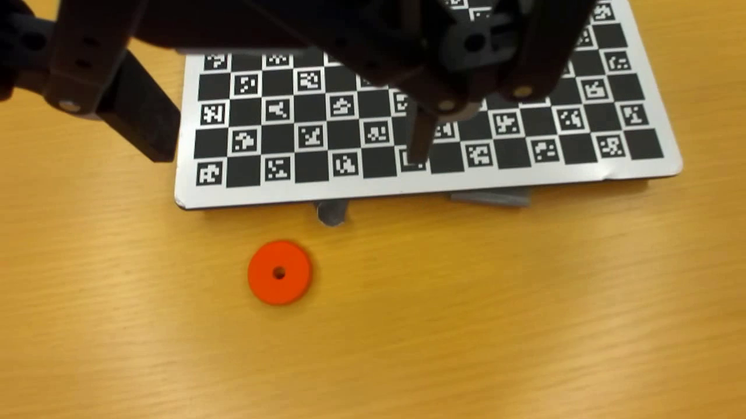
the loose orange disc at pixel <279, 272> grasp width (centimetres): 3.6
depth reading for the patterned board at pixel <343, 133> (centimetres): 26.1
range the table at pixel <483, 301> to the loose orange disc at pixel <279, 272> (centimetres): 12.2
